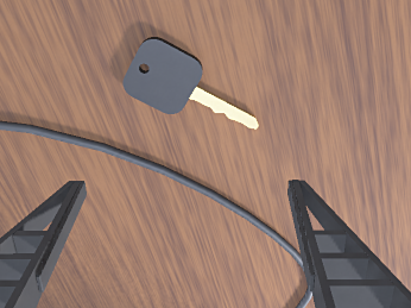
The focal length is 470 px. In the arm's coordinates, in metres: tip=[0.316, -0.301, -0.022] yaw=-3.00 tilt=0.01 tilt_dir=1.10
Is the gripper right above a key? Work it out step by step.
Key: at (175, 81)
Where the gripper would land: (197, 97)
Gap right in the image ≈ -0.009 m
Gap up in the image ≈ 0.007 m
Image right, in the arm's axes = (cos(yaw), sin(yaw)) = (cos(-3.00), sin(-3.00)) = (-0.990, -0.141)
Image up, in the arm's axes = (-sin(yaw), cos(yaw)) = (0.141, -0.990)
Move = gap right × image right + gap up × image up = -0.009 × (-0.990, -0.141) + 0.007 × (0.141, -0.990) = (0.010, -0.006) m
Target = tip + move = (0.316, -0.301) + (0.010, -0.006) = (0.326, -0.307) m
Distance to move = √(0.010² + (-0.006)²) = 0.012 m
Lined up (within 0.02 m)? 0.012 < 0.02, so yes
